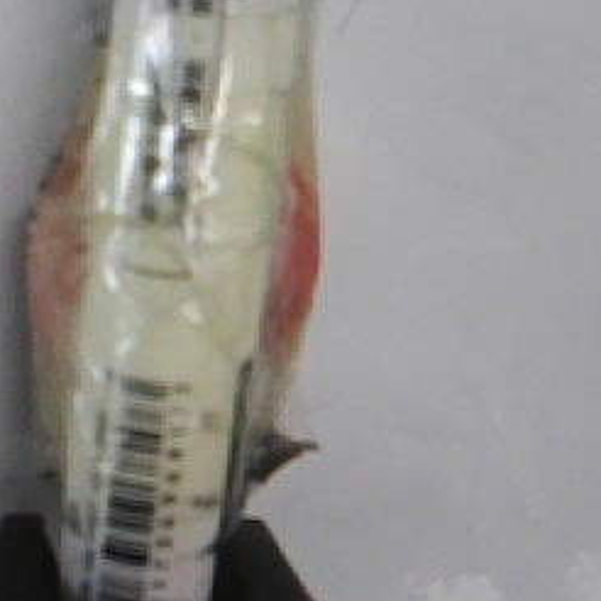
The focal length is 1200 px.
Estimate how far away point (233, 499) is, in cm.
10.0
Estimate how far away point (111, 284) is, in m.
0.09
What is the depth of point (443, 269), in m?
0.13
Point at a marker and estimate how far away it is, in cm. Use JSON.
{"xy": [194, 218], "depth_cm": 9.0}
